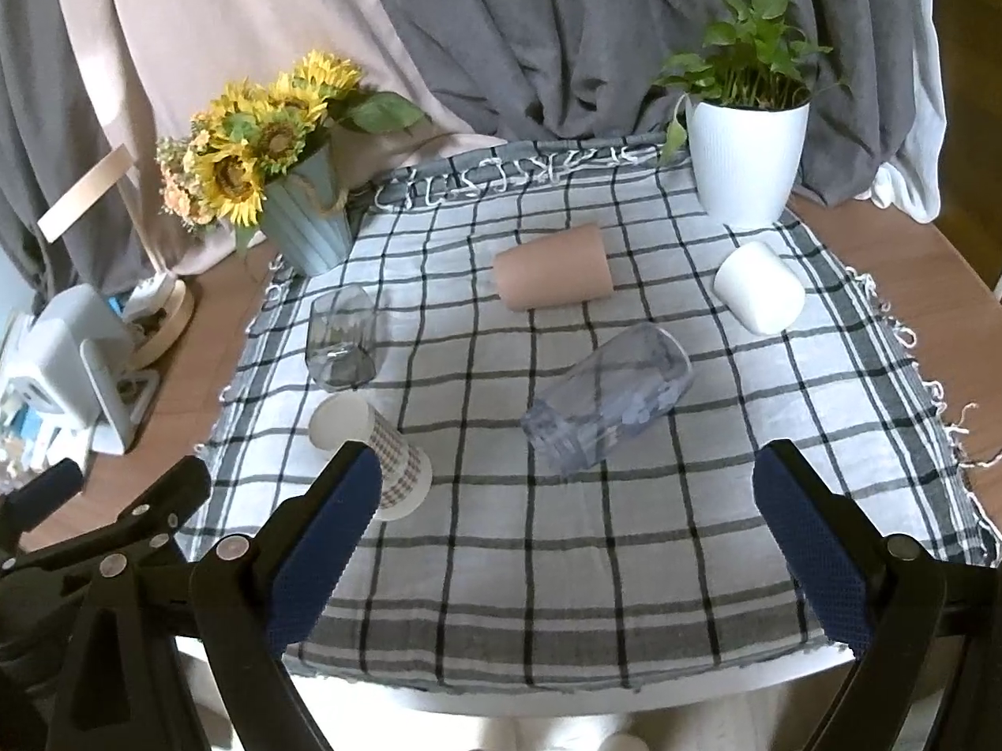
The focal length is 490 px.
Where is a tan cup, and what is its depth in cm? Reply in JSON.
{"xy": [553, 266], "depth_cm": 44.3}
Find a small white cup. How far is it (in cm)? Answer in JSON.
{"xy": [759, 286], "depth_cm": 38.9}
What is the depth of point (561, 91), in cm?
59.7
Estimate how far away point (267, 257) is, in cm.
65.9
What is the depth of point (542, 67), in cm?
56.8
